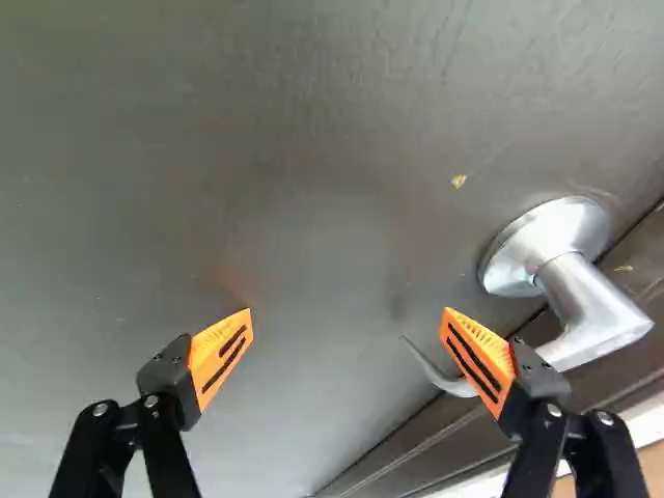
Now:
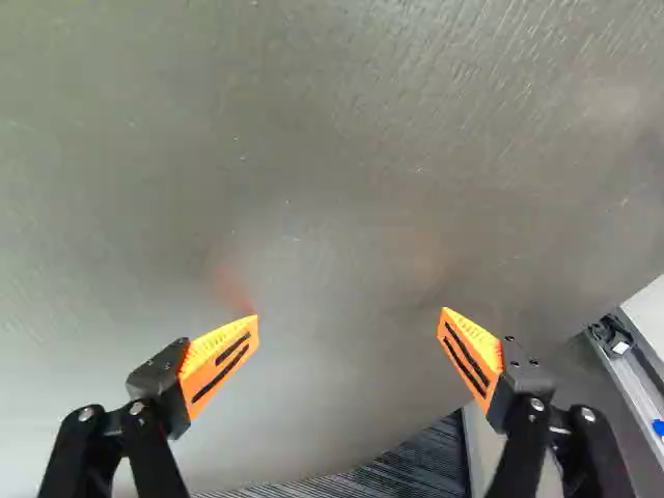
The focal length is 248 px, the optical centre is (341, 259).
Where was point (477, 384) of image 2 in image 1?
on the gripper
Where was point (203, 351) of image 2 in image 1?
moved
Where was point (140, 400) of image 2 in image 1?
on the gripper
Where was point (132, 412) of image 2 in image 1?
on the gripper
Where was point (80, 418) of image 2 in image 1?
on the gripper
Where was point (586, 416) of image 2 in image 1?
on the gripper
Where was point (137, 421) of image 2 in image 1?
on the gripper
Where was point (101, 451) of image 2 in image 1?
on the gripper
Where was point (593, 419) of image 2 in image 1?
on the gripper
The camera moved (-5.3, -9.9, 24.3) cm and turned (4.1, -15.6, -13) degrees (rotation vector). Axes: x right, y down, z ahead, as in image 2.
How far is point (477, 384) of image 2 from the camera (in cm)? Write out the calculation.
Same point in image 1: it moves with the camera, so can't triangulate
Depth ≈ 13.4 cm
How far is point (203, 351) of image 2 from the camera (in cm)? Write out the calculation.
Same point in image 1: it moved, so can't triangulate
Depth ≈ 13.1 cm
